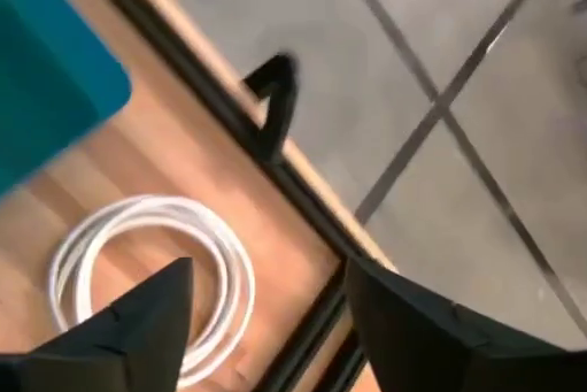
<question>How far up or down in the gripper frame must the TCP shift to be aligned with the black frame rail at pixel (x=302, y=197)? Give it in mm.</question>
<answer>Move 53 millimeters down.</answer>
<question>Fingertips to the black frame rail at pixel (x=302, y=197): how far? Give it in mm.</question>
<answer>That's about 232 millimeters.</answer>
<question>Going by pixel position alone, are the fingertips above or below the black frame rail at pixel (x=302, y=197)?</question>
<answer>The fingertips appear below the black frame rail at pixel (x=302, y=197) in the camera image.</answer>
